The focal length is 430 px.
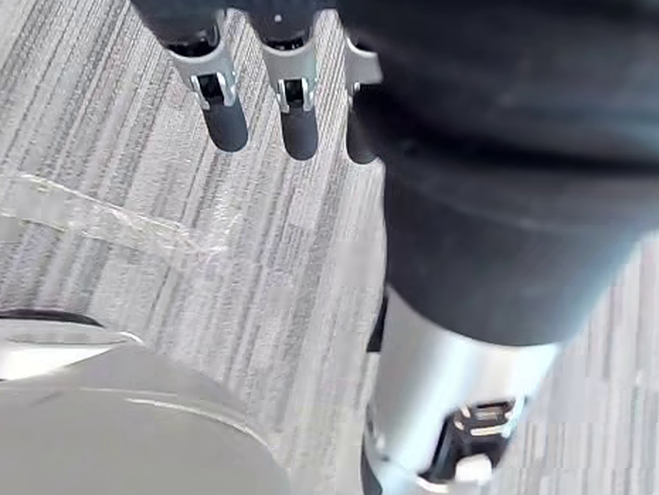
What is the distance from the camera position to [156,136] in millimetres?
562

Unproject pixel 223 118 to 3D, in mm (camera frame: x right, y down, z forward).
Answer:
(-44, -54, 181)

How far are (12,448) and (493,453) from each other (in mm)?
179

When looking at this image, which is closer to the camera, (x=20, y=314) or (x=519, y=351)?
(x=519, y=351)

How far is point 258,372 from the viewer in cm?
60.2

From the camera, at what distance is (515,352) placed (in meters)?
0.08

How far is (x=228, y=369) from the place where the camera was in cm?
58.3

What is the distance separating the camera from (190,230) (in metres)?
0.57

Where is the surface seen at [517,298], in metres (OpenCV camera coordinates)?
(0.029, 0.008, 0.065)

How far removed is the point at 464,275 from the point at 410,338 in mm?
22

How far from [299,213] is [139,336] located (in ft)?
0.88

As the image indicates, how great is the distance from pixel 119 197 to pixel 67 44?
193mm

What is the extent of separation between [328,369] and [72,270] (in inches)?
14.23

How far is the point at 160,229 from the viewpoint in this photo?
1.827 feet

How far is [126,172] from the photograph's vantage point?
544mm

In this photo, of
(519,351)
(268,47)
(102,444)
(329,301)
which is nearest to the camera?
(519,351)

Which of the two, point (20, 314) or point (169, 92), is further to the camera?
point (169, 92)

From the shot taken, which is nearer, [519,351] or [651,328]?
[519,351]

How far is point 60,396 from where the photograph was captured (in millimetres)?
203

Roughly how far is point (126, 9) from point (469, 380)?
0.65 meters

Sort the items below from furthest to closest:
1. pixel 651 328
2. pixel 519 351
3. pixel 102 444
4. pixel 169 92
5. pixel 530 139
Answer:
pixel 651 328
pixel 169 92
pixel 102 444
pixel 519 351
pixel 530 139

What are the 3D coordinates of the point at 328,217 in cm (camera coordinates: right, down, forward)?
(-0.1, -4.8, 67.3)

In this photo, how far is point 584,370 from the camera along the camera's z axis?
1.01 m
